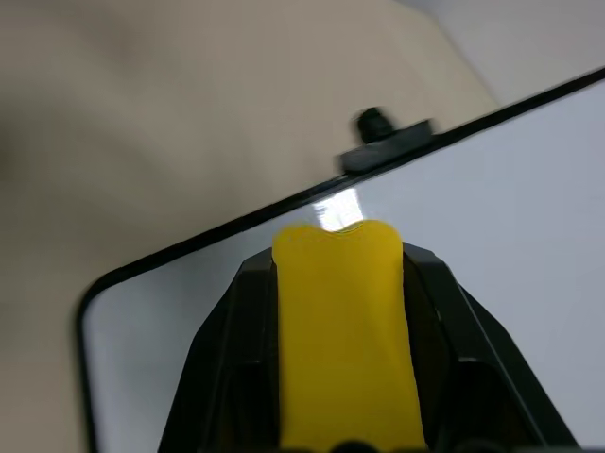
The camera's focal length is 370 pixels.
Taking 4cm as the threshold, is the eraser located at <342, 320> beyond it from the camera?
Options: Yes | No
Yes

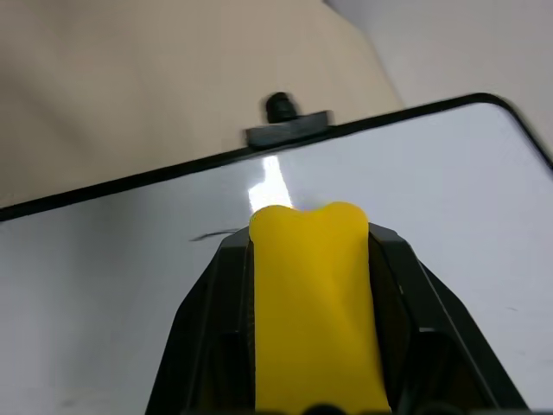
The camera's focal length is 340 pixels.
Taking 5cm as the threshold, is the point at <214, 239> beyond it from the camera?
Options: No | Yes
Yes

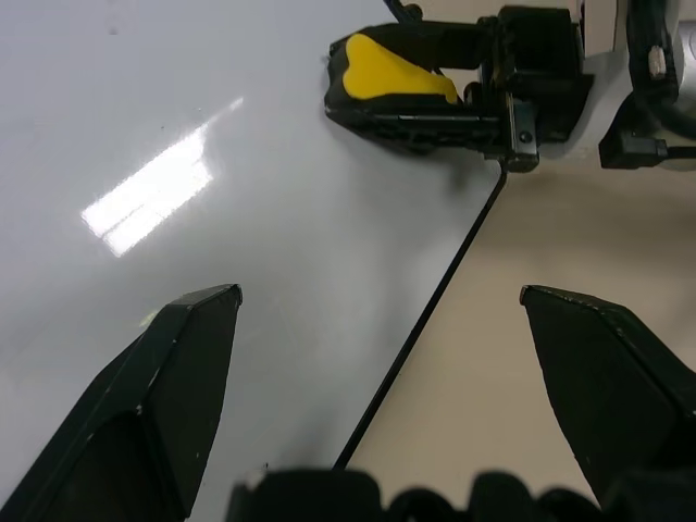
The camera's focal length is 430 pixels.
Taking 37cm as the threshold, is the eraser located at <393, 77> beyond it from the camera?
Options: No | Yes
No

